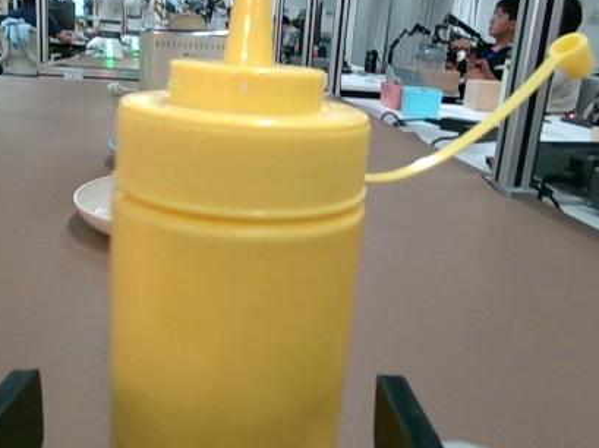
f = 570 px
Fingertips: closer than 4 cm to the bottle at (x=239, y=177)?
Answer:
no
